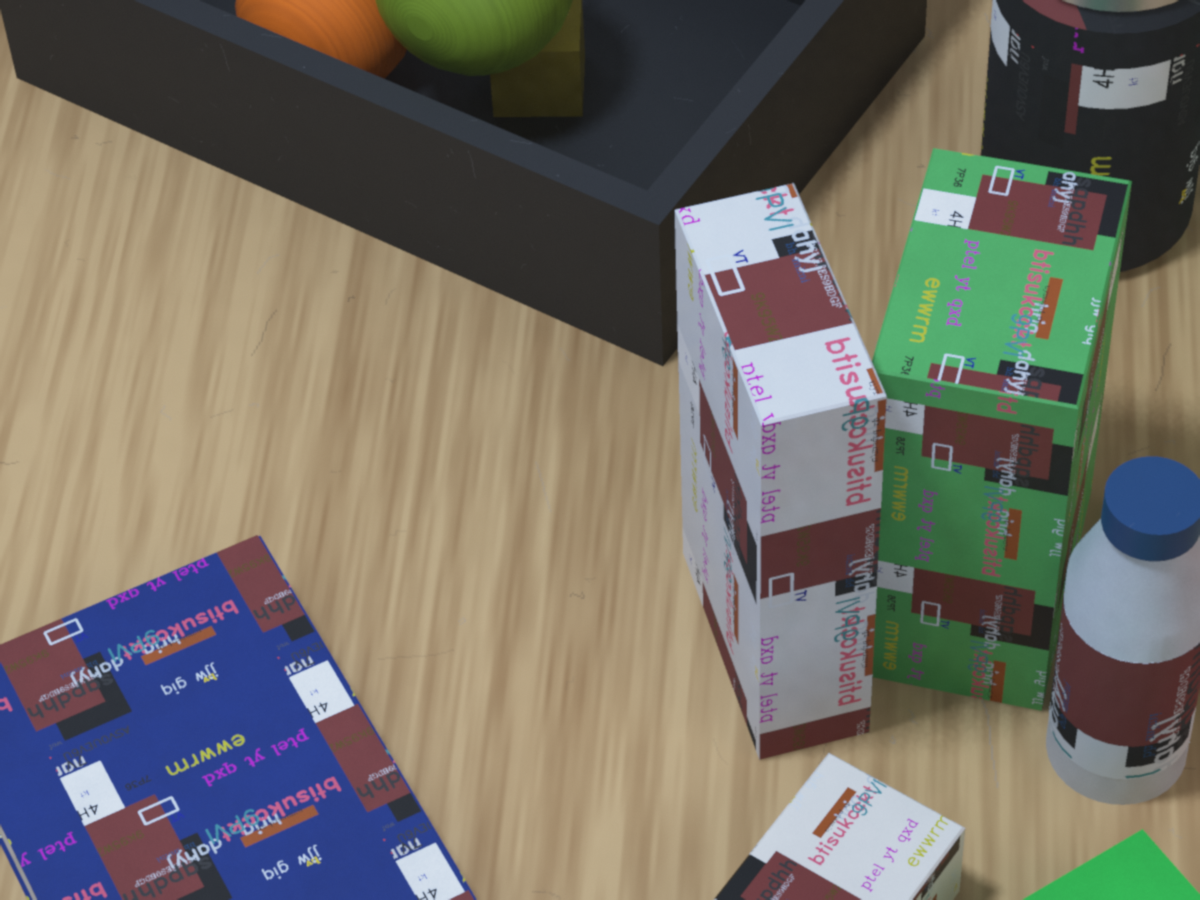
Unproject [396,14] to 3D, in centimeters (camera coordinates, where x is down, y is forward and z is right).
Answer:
(-16.0, 120.2, -7.5)

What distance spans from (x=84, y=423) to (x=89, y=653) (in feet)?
0.441

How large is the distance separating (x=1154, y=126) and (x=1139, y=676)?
0.762 feet

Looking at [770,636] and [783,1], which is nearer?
[770,636]

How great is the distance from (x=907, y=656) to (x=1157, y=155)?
21.2 centimetres

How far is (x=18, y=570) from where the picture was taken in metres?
1.143

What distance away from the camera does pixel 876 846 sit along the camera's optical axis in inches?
39.91

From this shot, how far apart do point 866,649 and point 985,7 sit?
0.359 m

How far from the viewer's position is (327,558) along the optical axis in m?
1.141

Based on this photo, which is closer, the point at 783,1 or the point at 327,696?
the point at 327,696

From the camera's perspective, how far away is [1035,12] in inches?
44.13

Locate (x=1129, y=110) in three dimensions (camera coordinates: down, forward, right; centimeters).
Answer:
(-11.8, 114.0, 18.4)

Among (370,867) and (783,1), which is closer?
(370,867)

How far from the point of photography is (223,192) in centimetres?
125.6

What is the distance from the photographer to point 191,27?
120.7 centimetres

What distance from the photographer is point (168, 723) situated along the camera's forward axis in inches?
41.59

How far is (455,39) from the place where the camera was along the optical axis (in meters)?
1.194

